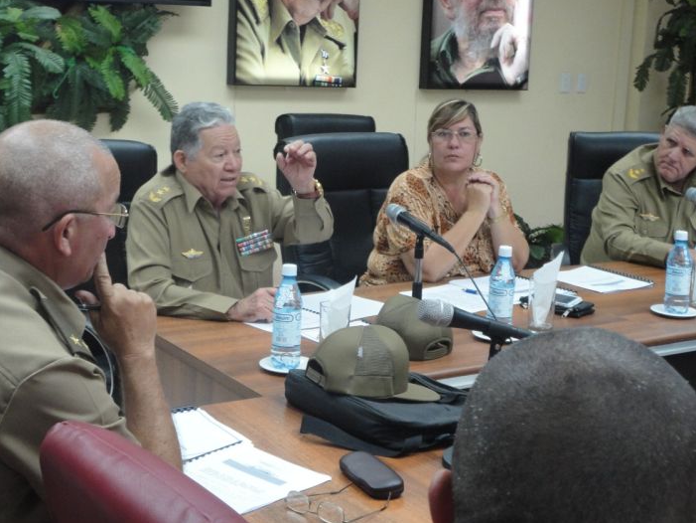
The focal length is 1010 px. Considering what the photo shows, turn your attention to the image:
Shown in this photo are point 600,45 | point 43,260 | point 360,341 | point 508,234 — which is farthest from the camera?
point 600,45

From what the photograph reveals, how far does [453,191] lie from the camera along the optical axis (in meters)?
3.36

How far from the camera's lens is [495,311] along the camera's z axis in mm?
2672

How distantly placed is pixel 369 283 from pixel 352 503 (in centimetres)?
176

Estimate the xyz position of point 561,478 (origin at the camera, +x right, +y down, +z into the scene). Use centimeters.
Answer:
(16, 17, 78)

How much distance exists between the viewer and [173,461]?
5.38 feet

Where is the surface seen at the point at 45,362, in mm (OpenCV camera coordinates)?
(-401, 133, 1345)

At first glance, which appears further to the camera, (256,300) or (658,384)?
(256,300)

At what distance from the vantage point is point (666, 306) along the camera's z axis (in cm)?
290

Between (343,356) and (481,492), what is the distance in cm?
108

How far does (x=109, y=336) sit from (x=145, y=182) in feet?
4.81

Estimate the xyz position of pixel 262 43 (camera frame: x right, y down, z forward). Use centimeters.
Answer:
(-40, -103, 477)

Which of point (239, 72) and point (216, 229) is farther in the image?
point (239, 72)

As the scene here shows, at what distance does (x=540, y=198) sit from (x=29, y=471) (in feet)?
16.2

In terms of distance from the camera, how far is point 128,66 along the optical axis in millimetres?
4149

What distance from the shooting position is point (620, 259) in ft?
12.2

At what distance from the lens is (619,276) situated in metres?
3.34

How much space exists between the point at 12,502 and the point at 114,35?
10.1 ft

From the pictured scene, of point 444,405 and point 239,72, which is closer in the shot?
point 444,405

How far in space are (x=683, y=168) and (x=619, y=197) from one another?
254 mm

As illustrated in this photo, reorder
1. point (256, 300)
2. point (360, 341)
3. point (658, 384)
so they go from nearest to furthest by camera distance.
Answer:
1. point (658, 384)
2. point (360, 341)
3. point (256, 300)

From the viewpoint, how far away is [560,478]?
78 cm

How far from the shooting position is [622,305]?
295 cm
